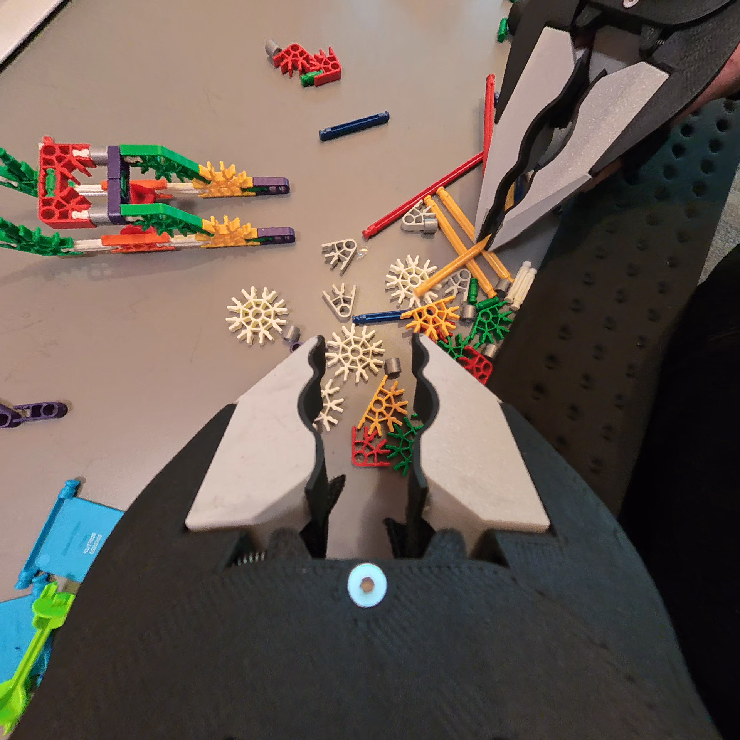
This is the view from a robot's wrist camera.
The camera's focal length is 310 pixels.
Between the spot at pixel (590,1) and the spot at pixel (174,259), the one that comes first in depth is the spot at pixel (590,1).
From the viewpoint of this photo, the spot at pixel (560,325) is 0.197 metres away.
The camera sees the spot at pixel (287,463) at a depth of 0.074 metres.
